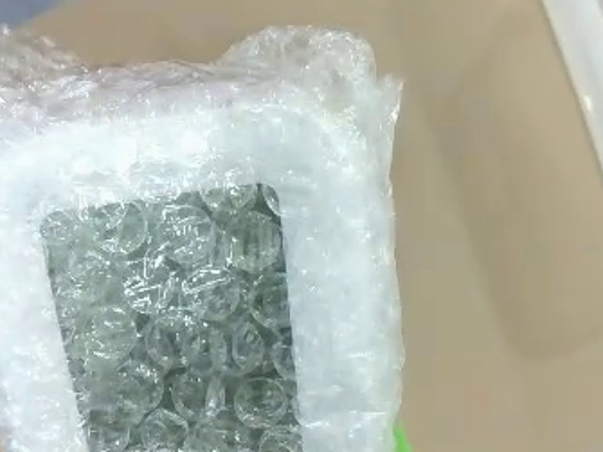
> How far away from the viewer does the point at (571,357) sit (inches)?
20.1in
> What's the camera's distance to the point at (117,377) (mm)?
103mm
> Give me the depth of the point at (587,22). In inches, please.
16.2in
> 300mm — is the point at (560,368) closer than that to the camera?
no
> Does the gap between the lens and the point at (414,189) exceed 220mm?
yes
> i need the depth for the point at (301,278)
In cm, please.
10.3cm
